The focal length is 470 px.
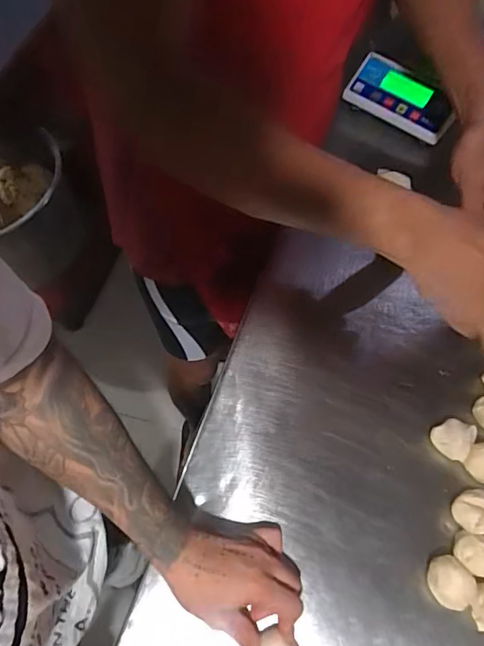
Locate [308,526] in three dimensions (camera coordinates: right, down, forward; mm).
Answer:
(72, 218, 509)

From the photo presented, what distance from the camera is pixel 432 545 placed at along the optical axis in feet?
1.645

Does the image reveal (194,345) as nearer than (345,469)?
No

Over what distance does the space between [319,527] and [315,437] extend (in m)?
0.096

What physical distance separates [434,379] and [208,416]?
285 mm

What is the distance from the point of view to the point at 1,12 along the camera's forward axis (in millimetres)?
903

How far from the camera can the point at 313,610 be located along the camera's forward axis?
0.474 meters

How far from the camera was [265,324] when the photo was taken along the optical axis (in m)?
0.613

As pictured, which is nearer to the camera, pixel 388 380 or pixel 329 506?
pixel 329 506

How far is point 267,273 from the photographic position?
2.332 ft

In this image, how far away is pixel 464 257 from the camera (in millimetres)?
384

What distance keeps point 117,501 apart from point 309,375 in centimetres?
28.2

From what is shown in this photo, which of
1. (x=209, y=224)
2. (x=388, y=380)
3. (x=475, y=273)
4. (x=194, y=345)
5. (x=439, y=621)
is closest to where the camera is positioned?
(x=475, y=273)

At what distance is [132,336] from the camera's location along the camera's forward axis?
1304 mm

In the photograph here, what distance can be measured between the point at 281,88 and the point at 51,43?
2.059 ft

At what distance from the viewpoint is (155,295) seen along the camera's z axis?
0.761m

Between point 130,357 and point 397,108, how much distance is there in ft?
3.021

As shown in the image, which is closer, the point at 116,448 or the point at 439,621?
the point at 116,448

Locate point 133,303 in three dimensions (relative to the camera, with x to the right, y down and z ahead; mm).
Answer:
(-288, -53, 1260)

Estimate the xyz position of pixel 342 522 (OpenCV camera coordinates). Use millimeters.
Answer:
(108, 215, 511)

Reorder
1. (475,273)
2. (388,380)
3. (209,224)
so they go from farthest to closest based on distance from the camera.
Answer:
(209,224) → (388,380) → (475,273)

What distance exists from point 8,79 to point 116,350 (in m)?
0.686

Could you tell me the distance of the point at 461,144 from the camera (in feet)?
1.608
